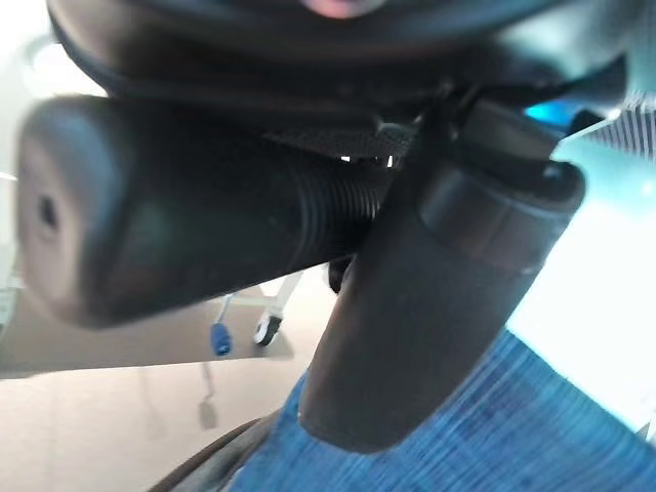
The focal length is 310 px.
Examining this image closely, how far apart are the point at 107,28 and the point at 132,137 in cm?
1.6

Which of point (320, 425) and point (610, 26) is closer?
point (610, 26)

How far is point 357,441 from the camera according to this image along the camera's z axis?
8.4 cm

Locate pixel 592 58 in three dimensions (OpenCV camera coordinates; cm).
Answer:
(3.9, -3.1, 4.8)

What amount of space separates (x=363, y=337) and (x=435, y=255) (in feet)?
0.090

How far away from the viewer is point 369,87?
0.054m

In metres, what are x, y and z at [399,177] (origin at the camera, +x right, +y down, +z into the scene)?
(0.012, -0.017, 0.068)

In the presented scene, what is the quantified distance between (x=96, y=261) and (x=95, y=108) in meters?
0.022

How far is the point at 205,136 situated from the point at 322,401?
7.1 cm

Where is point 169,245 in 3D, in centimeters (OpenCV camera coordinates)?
(-2.7, -0.2, 4.8)

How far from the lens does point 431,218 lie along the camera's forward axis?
2.48 inches

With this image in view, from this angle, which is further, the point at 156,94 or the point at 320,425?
the point at 320,425

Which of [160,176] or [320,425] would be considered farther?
[320,425]

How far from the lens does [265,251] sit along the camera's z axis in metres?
0.061

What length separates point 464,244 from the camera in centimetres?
6.2

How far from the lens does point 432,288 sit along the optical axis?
0.223ft

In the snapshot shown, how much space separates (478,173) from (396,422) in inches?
2.46

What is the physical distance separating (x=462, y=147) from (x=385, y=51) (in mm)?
21

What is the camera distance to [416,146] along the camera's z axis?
0.063 m

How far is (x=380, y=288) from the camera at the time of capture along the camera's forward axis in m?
0.072

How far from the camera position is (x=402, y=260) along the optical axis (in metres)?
0.068
